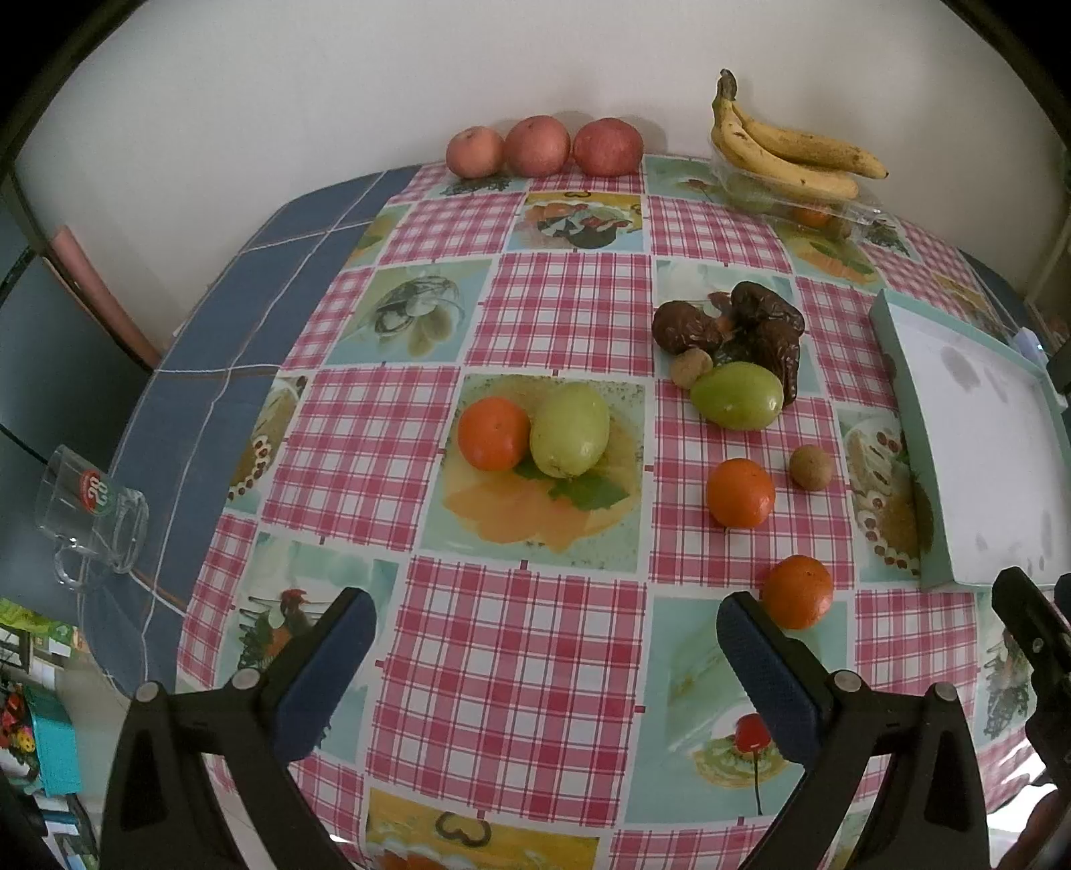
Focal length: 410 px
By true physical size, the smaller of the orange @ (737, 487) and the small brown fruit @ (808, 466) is the small brown fruit.
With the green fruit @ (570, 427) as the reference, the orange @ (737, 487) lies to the right in the picture.
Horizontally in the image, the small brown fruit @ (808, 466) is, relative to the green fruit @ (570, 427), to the right.
